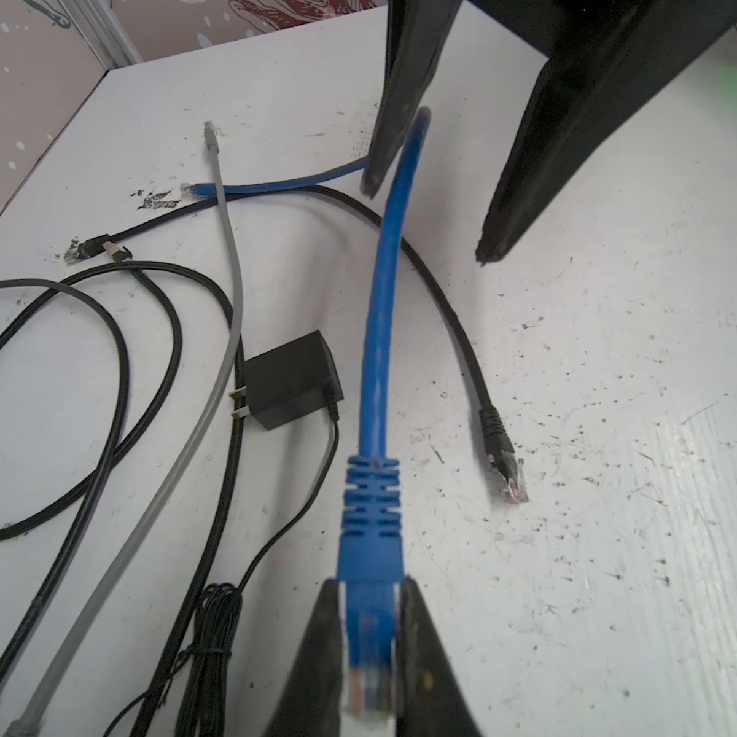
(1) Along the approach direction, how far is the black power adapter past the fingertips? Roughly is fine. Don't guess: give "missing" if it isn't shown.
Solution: The black power adapter: 0.14 metres.
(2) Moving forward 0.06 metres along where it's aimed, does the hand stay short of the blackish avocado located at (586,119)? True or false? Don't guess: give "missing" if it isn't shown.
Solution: missing
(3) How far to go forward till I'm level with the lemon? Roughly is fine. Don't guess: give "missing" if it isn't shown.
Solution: missing
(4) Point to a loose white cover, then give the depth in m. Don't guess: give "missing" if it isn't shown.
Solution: missing
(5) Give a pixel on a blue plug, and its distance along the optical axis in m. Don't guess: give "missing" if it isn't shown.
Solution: (370,530), 0.08 metres
